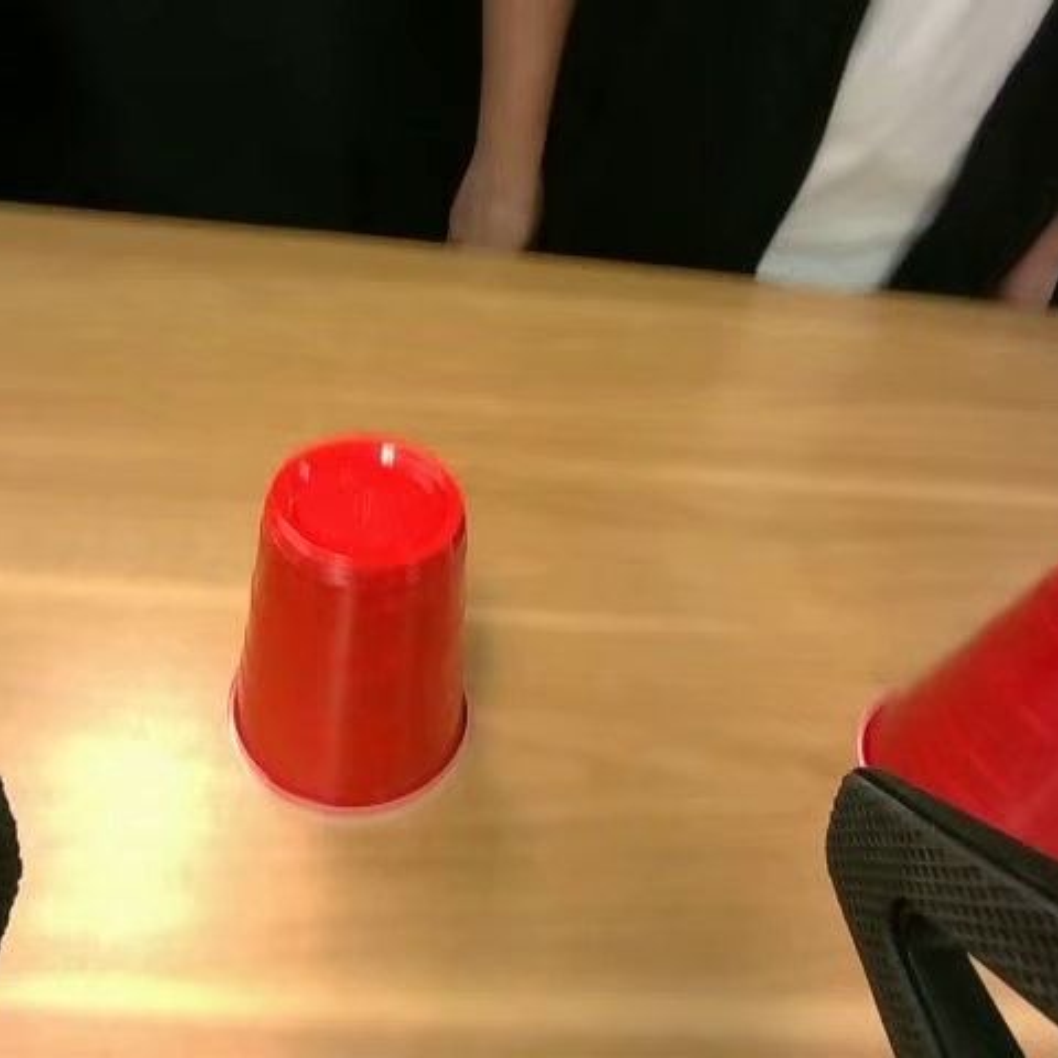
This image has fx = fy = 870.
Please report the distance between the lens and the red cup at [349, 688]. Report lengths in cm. 27.7 cm
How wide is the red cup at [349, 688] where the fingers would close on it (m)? 0.071 m
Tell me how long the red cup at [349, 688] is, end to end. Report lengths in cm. 13.2 cm
